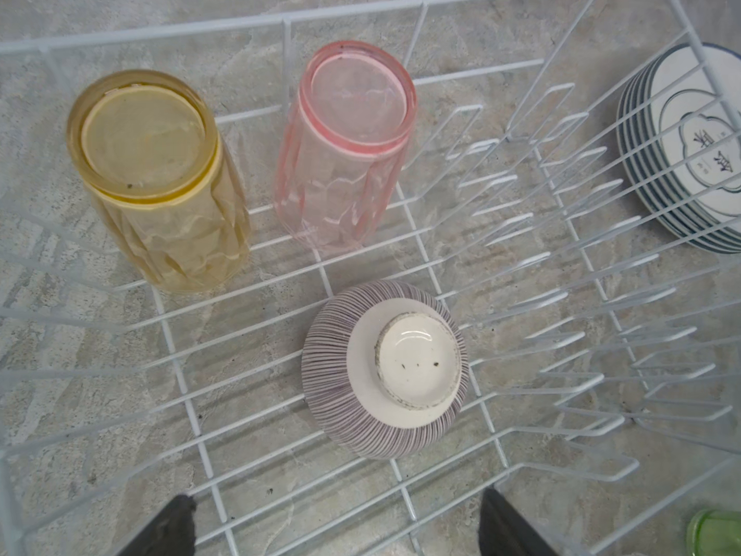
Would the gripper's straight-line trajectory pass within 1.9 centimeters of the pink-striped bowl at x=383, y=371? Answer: No.
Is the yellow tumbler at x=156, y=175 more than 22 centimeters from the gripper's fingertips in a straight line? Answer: No.
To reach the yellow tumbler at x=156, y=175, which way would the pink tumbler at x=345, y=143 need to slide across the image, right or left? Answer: Left.
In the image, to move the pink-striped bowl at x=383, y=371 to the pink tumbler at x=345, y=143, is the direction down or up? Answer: Up.
